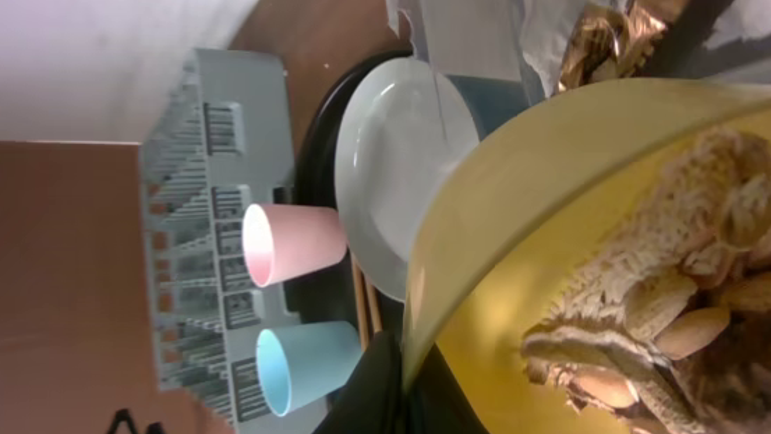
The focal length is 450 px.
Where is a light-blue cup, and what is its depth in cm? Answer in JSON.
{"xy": [311, 352], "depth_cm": 40.0}
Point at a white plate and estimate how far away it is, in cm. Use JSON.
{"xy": [398, 155], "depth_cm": 38.1}
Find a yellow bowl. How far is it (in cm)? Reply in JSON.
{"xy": [555, 176], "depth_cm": 7.2}
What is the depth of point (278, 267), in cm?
39.8
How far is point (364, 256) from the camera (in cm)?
40.6
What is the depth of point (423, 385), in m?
0.068
